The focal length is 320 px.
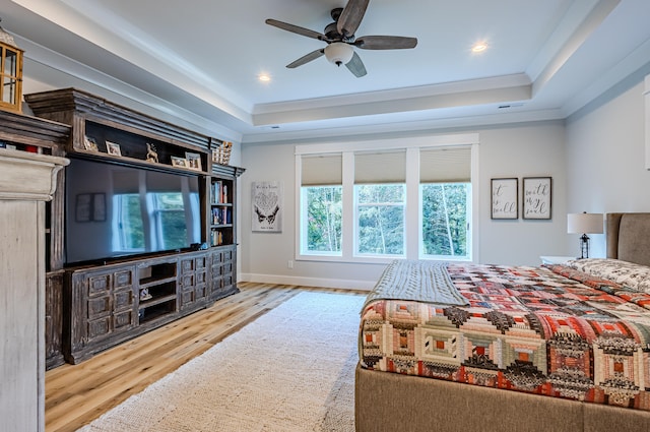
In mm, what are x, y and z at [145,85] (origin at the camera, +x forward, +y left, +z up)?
(3402, 1916, 1390)

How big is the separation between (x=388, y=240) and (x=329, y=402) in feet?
10.6

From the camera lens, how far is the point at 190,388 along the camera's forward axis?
2152mm

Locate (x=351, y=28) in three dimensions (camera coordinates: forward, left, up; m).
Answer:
(2.35, -0.20, 1.38)

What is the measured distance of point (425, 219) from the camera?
15.8 ft

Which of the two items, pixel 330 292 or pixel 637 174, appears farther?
pixel 330 292

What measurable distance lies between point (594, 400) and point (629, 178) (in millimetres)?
2525

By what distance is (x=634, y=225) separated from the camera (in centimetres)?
264

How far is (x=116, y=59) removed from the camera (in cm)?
281

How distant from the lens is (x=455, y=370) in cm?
150

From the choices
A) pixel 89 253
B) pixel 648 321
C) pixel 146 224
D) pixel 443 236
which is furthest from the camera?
pixel 443 236

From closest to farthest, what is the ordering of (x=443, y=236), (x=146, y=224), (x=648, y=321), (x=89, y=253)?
(x=648, y=321), (x=89, y=253), (x=146, y=224), (x=443, y=236)

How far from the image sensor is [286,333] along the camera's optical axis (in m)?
3.15

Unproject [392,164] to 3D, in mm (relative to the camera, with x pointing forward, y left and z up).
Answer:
(4910, -1042, 799)

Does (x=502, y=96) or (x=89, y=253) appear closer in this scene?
(x=89, y=253)

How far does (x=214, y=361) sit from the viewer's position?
2549 millimetres

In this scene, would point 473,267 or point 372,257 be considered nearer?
point 473,267

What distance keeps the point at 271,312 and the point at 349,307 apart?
98cm

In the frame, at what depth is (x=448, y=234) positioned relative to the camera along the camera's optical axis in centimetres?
475

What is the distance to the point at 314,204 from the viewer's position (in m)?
5.40

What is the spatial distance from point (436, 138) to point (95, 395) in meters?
4.66

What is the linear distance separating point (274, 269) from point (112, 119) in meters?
3.32

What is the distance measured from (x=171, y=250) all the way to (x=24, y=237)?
3321 mm
